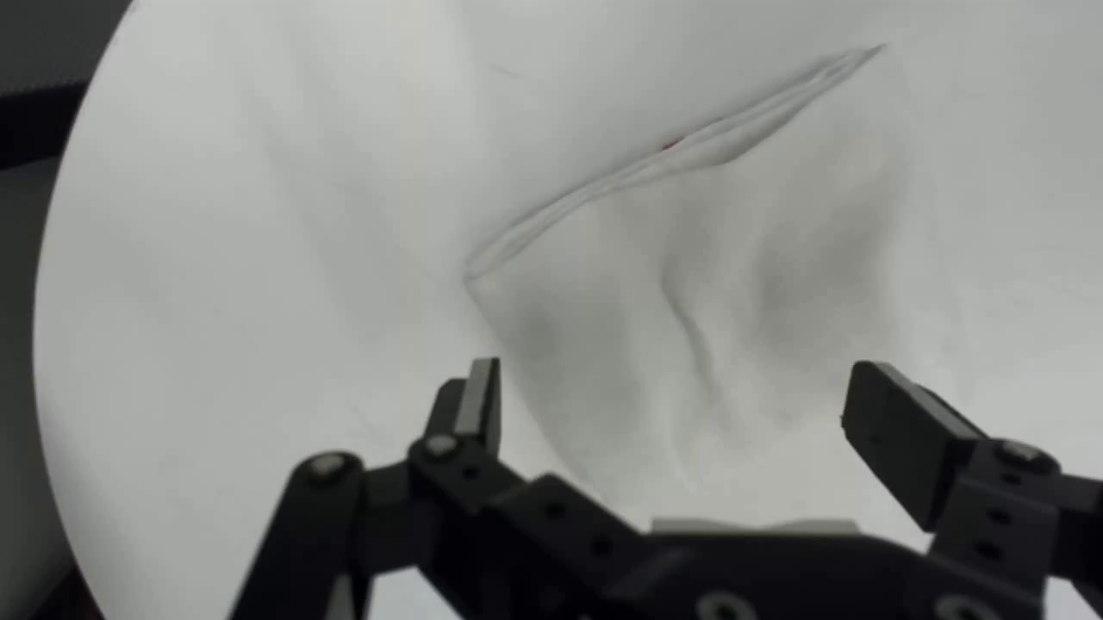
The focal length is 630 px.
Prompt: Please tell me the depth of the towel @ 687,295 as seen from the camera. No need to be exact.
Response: 29 cm

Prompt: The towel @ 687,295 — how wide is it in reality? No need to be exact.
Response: 20 cm

